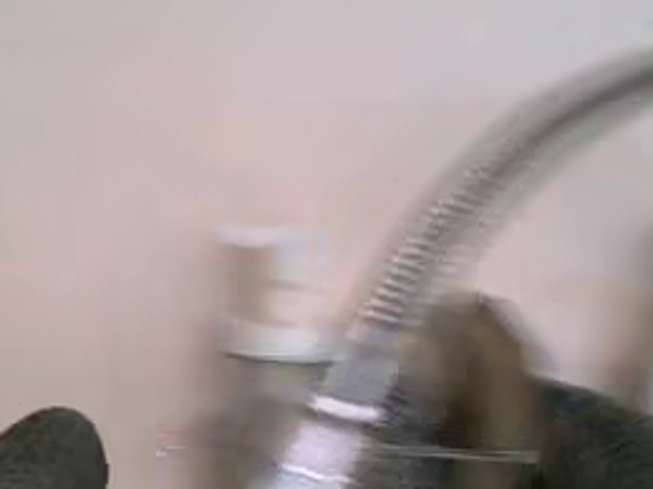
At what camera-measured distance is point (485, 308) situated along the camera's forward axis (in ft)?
1.708

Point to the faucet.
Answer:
[497, 162]

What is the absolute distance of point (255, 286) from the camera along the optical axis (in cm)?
54.2

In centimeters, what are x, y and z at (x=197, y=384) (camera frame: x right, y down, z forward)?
(-6.9, 7.5, 54.1)

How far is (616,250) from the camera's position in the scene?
20.50 inches

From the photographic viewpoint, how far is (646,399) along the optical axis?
1.647 ft

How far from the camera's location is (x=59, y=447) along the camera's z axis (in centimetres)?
8.9

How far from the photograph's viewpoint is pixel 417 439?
19.89 inches

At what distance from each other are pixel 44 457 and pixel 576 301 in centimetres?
45.9

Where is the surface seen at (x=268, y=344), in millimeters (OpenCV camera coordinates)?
(-31, 53, 537)

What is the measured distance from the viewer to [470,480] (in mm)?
485

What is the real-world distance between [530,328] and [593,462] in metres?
0.440

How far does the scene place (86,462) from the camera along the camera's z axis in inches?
3.60
